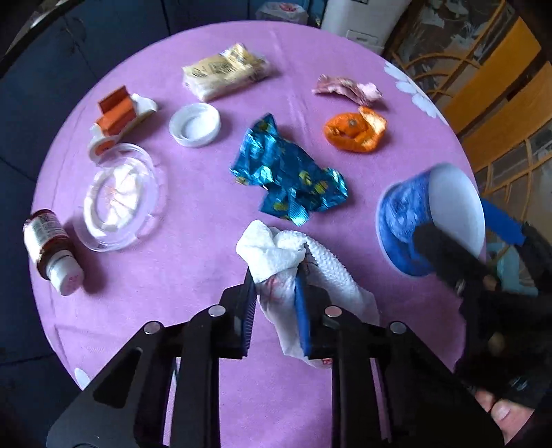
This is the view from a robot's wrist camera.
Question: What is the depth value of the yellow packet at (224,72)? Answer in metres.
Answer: 0.162 metres.

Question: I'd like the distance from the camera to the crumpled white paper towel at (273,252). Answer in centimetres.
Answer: 10.9 centimetres.

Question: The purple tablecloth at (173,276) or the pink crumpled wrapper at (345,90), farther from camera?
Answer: The pink crumpled wrapper.

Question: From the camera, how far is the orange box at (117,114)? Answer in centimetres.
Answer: 12.5 centimetres.

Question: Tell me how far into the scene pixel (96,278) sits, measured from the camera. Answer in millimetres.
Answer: 122 millimetres.

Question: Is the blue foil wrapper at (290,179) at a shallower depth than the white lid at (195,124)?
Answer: Yes.

